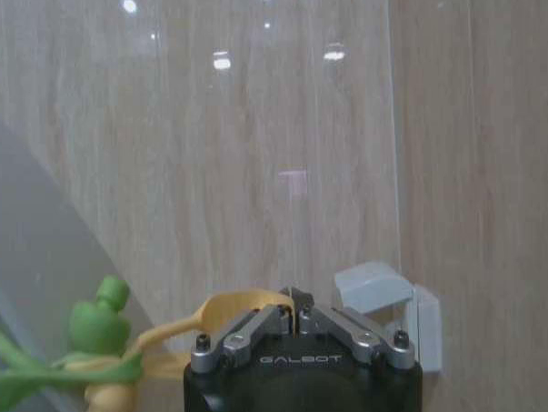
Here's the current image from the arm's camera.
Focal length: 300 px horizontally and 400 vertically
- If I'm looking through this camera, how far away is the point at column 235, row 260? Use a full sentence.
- The point at column 235, row 260 appears at a camera distance of 19.5 in.
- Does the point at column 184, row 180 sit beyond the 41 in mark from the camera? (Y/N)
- N
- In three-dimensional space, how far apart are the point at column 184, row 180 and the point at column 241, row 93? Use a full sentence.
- The distance of the point at column 184, row 180 from the point at column 241, row 93 is about 5.7 in.
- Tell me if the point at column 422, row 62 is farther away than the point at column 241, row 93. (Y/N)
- N
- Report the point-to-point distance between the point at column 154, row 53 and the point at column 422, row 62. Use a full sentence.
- Taking depth into account, the point at column 154, row 53 and the point at column 422, row 62 are 16.4 in apart.
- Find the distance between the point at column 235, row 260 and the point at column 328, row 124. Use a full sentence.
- In the real scene, the point at column 235, row 260 and the point at column 328, row 124 are separated by 9.1 in, point to point.
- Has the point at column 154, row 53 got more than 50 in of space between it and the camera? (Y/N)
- N
